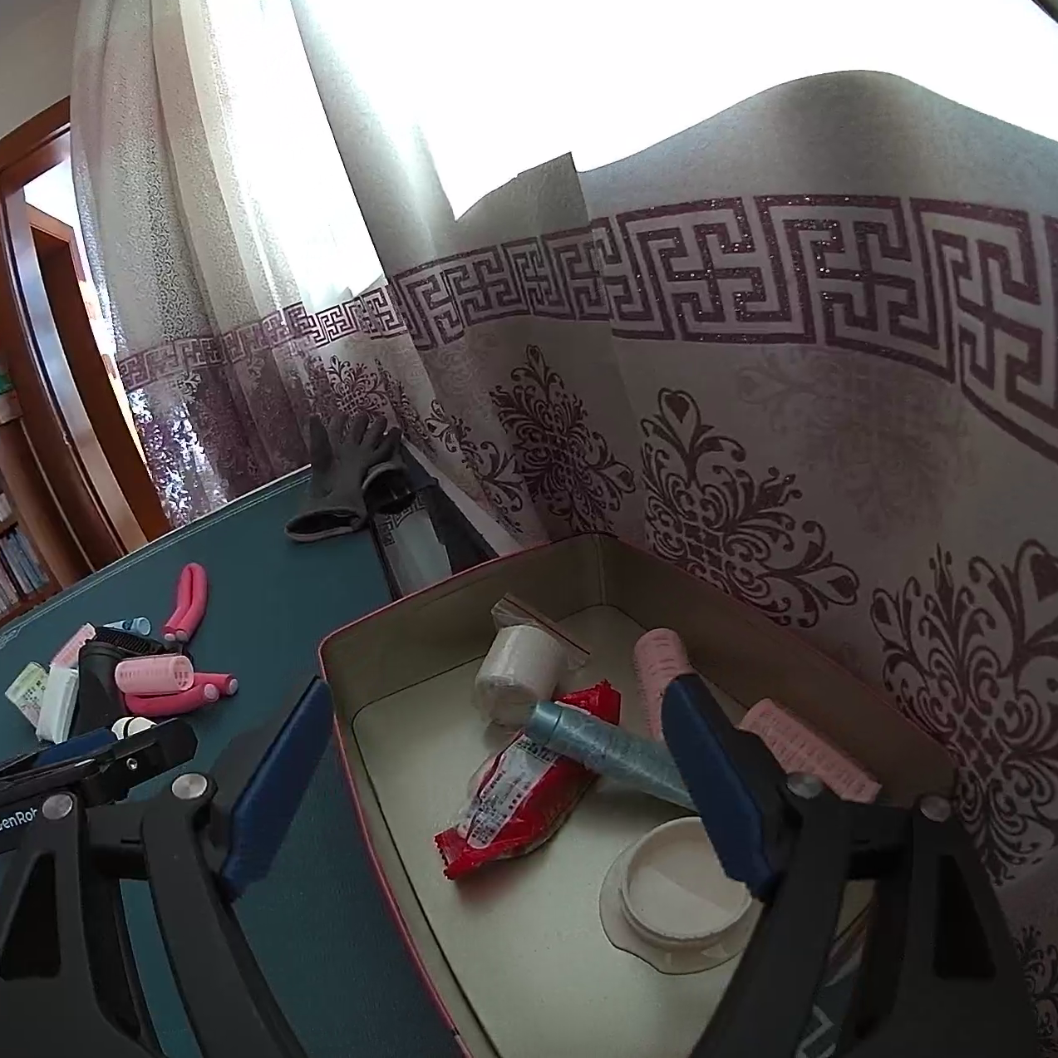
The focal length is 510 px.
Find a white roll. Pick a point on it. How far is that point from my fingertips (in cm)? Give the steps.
Where the fingertips would meet: at (500, 686), depth ≈ 12.9 cm
White roll: at (517, 676), depth ≈ 23.5 cm
Forward = object depth - fingertip depth = 23.5 - 12.9 = 10.6 cm
Right of the fingertips ≈ 0.9 cm
Down from the fingertips ≈ 2.5 cm
Distance = √(forward² + right² + down²) = √(10.6² + 0.9² + 2.5²) = 10.9 cm
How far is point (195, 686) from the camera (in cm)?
31.0
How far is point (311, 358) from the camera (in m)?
0.649
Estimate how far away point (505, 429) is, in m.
0.321
